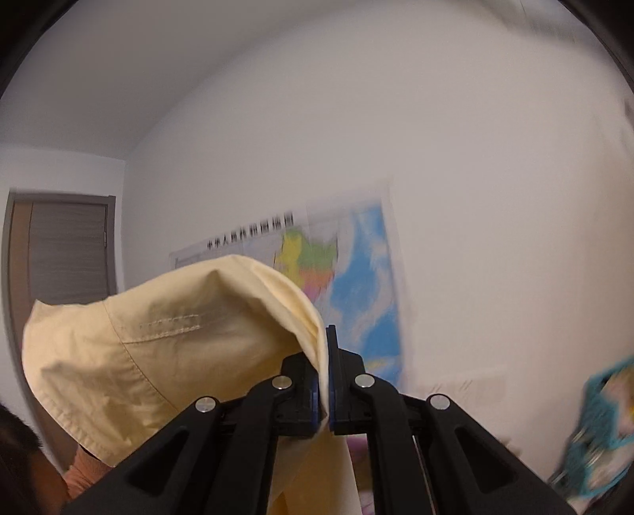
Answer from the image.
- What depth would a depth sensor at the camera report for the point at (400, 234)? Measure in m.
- The distance from the camera to the point at (400, 234) is 0.562 m.
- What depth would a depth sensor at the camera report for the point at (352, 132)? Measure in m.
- The distance from the camera to the point at (352, 132) is 0.594 m.
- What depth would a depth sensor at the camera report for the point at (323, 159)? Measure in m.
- The distance from the camera to the point at (323, 159) is 0.634 m.
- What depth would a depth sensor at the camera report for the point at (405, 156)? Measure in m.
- The distance from the camera to the point at (405, 156) is 0.540 m.
